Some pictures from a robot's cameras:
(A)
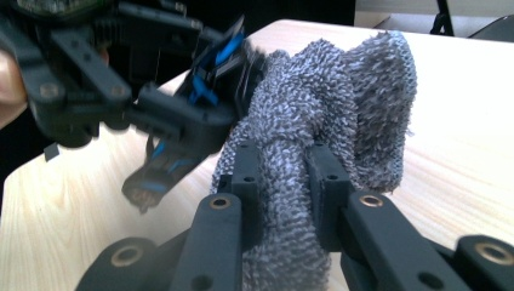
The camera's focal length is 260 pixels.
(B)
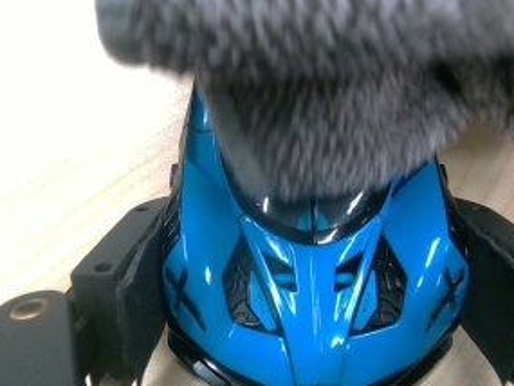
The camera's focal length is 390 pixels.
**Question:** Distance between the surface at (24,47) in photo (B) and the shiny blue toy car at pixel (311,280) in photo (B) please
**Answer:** In the real scene, the surface at (24,47) in photo (B) and the shiny blue toy car at pixel (311,280) in photo (B) are separated by 15.2 centimetres, point to point.

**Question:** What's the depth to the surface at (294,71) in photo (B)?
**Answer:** The depth of the surface at (294,71) in photo (B) is 6.4 centimetres.

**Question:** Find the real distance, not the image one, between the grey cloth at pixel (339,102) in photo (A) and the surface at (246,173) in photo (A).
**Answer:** The Euclidean distance from the grey cloth at pixel (339,102) in photo (A) to the surface at (246,173) in photo (A) measures 4.3 centimetres.

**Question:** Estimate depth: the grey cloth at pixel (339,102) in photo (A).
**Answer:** The grey cloth at pixel (339,102) in photo (A) is at a depth of 9.3 centimetres.

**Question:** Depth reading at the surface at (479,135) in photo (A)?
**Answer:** Looking through the camera, the surface at (479,135) in photo (A) is about 23.4 centimetres away.

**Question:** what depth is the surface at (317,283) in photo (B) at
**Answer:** The z-distance from the camera to the surface at (317,283) in photo (B) is 6.8 centimetres.

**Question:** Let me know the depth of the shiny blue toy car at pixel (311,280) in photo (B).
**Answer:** Along the camera's viewing axis, the shiny blue toy car at pixel (311,280) in photo (B) is 6.8 centimetres out.

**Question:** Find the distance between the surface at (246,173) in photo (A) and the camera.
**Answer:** The z-distance from the camera to the surface at (246,173) in photo (A) is 7.7 centimetres.

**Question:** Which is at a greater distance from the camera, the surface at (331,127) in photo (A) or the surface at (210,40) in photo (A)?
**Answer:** In terms of distance to the camera, between the surface at (331,127) in photo (A) and the surface at (210,40) in photo (A) the larger belongs to the surface at (210,40) in photo (A).

